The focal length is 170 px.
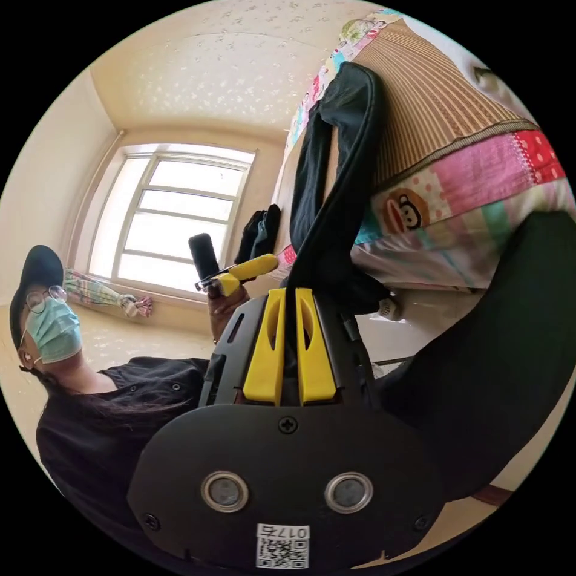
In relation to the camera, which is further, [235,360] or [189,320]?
[189,320]

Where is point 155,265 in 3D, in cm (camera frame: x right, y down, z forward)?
(-159.5, -28.0, 166.3)

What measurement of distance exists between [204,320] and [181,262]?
0.741 m

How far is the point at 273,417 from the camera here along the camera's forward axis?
0.045 meters

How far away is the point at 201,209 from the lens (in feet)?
5.823

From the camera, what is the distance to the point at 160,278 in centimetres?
168.9

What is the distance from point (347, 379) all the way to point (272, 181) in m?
2.147

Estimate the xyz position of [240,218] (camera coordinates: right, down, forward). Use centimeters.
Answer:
(-52.4, -77.3, 174.4)

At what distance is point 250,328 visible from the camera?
8.5 cm

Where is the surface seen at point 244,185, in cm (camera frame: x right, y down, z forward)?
(-49.3, -117.3, 170.6)

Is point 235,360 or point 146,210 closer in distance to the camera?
point 235,360

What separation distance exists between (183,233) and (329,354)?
7.232ft

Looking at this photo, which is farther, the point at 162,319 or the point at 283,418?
the point at 162,319

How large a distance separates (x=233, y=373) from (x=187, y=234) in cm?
217.4

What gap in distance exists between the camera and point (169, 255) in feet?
5.605

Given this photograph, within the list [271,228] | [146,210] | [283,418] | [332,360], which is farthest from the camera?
[146,210]

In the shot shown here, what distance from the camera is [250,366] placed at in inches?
2.64

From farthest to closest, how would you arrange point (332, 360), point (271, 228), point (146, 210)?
point (146, 210), point (271, 228), point (332, 360)

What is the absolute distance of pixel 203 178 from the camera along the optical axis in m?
1.760

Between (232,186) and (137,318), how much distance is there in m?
1.925

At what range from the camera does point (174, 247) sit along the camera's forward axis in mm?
1721

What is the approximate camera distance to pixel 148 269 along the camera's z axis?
1639 mm

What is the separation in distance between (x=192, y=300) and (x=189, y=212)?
1.066 m
